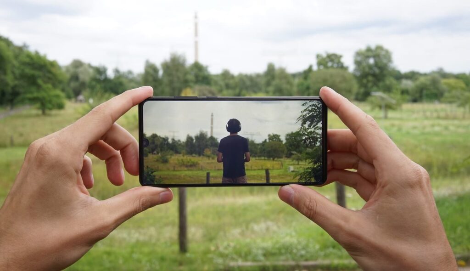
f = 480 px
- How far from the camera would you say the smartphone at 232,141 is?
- 41.9 cm
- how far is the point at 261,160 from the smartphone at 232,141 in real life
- 3.1 cm
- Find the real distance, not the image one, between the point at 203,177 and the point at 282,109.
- 9.1 cm
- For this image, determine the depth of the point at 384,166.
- 36.8 cm
